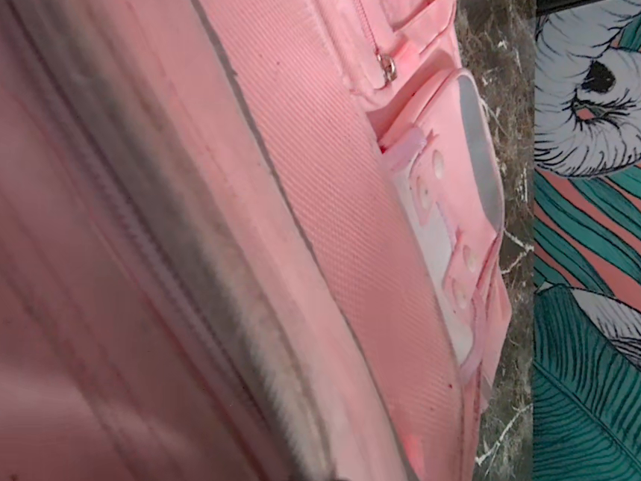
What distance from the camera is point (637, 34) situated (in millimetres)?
629

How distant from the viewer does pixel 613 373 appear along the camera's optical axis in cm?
64.0

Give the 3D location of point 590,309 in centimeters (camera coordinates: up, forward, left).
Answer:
(-8.2, 65.6, -34.8)

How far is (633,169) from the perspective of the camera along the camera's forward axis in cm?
63.0

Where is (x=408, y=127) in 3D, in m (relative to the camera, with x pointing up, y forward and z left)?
(0.047, 0.220, -0.038)

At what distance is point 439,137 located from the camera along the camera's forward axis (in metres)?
0.243

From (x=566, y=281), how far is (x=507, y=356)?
19.1 cm

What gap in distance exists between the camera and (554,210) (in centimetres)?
68.7

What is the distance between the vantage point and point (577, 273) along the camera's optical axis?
2.193 ft

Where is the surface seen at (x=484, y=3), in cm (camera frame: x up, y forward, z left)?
(22.2, 49.6, -16.3)

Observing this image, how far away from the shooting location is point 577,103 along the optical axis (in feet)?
2.208

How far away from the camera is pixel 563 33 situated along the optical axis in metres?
0.684

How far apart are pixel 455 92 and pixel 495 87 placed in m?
0.291

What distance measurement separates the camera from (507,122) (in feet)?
1.788
